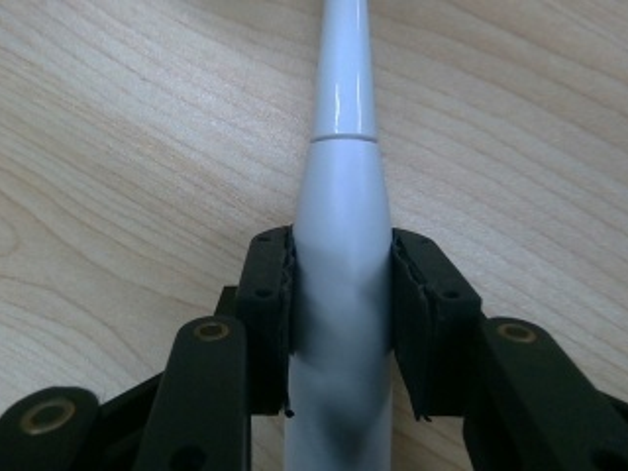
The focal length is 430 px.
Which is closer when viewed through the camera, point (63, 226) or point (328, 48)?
point (328, 48)

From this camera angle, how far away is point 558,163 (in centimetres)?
11.6

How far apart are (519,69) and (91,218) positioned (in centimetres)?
12.4

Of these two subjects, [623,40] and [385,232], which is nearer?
[385,232]

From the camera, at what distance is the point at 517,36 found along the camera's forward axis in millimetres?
116

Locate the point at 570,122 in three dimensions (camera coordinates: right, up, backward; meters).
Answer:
(0.069, 0.030, -0.116)

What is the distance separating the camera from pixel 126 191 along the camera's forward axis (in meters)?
0.12

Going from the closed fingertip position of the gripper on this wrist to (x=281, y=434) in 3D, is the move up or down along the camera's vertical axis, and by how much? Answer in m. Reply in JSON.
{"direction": "down", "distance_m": 0.041}

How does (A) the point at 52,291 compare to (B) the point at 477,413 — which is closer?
(B) the point at 477,413

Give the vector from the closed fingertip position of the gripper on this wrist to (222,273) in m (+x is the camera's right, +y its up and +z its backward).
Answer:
(-0.031, -0.004, -0.002)

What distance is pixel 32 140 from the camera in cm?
11.6

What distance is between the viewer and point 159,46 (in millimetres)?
117

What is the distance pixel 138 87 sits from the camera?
116 millimetres

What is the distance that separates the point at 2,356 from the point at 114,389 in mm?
33

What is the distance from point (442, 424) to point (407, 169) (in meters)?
0.07

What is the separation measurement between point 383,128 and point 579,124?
2.08 inches

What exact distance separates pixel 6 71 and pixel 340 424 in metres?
0.13

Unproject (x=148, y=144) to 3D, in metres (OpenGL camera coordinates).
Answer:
(-0.046, 0.025, -0.116)

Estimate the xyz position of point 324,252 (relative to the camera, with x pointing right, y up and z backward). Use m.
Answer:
(0.002, -0.003, -0.085)

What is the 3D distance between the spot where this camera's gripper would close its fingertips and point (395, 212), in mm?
20

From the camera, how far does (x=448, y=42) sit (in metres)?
0.12

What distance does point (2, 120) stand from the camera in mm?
116

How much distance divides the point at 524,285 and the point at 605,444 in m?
0.07

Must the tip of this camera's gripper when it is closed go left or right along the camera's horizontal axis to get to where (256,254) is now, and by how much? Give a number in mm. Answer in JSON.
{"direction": "left", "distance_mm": 18}

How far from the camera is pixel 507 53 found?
0.12 m
